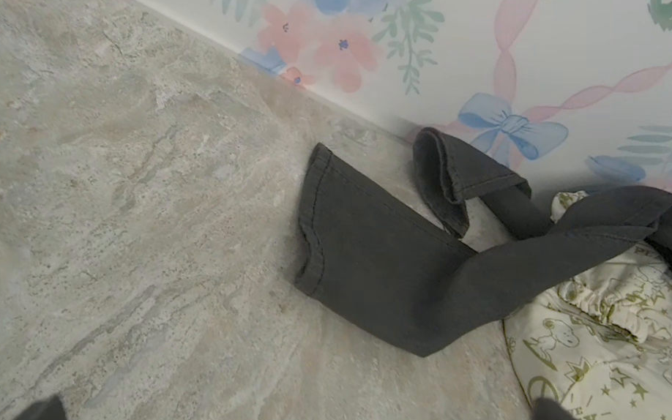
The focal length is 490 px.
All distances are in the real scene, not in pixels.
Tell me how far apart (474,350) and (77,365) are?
35.3cm

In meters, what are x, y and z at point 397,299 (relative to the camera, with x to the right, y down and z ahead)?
(0.052, 0.072, 0.459)

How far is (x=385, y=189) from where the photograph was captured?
0.530 meters

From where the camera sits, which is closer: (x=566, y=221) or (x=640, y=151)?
(x=566, y=221)

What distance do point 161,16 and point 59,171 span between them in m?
0.233

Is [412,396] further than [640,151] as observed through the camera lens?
No

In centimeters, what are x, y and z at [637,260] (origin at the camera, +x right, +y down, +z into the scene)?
(32.4, 4.7, 57.6)

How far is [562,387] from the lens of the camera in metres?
0.482

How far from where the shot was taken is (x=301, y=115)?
20.76 inches

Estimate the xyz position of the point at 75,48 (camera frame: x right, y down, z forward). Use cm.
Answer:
(-23.2, -13.4, 40.4)

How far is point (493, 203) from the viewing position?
0.624m

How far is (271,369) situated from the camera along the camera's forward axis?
37.5 centimetres

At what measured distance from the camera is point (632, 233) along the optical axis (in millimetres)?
559

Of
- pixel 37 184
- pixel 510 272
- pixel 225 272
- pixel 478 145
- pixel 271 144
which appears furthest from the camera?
pixel 478 145

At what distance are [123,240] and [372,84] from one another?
342mm

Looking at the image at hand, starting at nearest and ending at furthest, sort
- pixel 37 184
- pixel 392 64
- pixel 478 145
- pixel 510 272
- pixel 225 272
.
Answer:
pixel 37 184
pixel 225 272
pixel 510 272
pixel 392 64
pixel 478 145

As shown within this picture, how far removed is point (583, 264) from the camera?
53.8 centimetres

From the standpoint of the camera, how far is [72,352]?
30.5cm

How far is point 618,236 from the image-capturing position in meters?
0.552

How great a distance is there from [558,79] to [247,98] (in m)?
0.357

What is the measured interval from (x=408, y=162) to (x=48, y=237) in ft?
1.290

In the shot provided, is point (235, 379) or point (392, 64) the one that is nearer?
point (235, 379)

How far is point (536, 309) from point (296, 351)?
0.874ft
